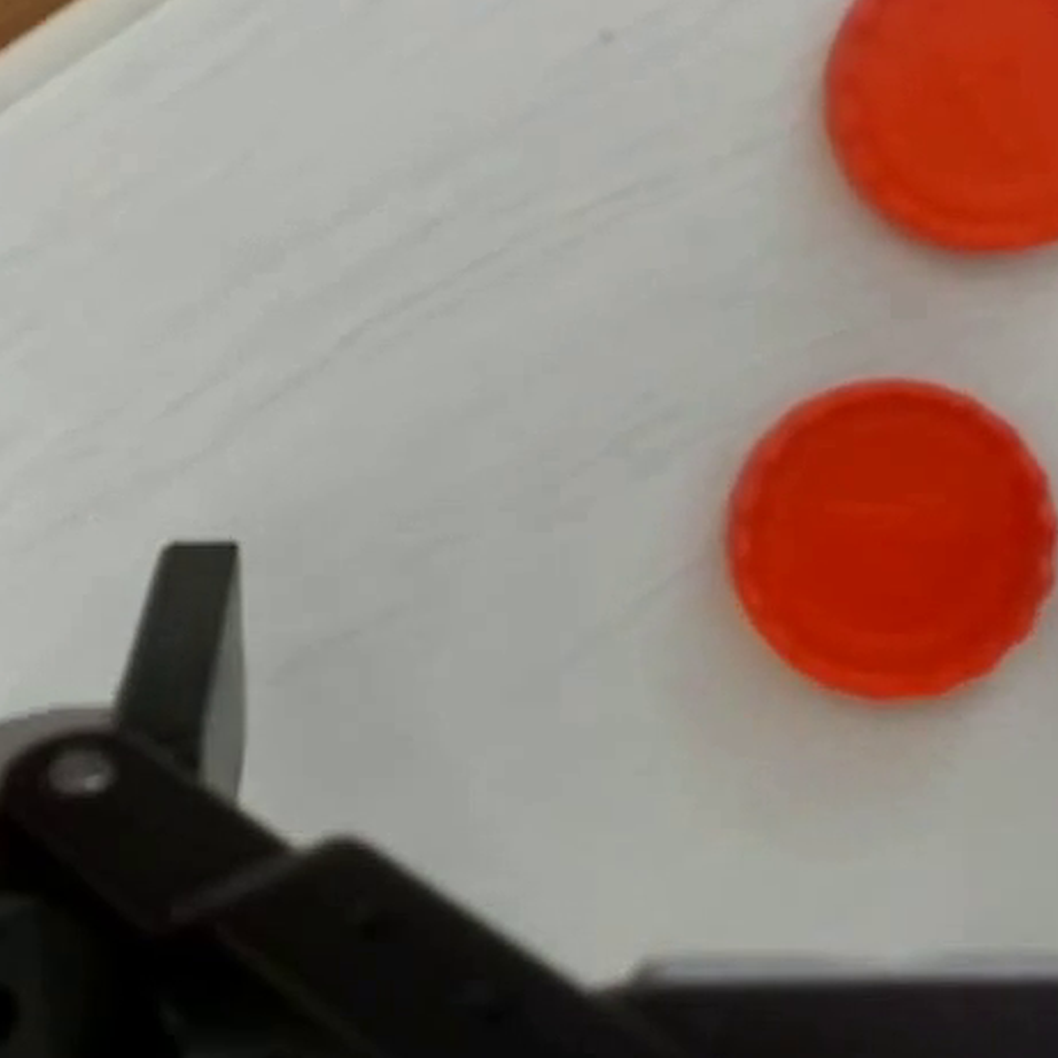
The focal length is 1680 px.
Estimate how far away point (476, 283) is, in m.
0.169
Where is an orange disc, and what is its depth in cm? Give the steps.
Location: (891, 538)
Endpoints: (728, 540), (1056, 540)
Size in pixels = 1056 - 728 = 328 px
Physical size ≈ 3.2 cm
Depth = focal length · physical size / size in pixels = 1680 · 3.2 / 328 = 16.4 cm
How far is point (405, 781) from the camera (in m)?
0.174
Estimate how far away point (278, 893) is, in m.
0.093
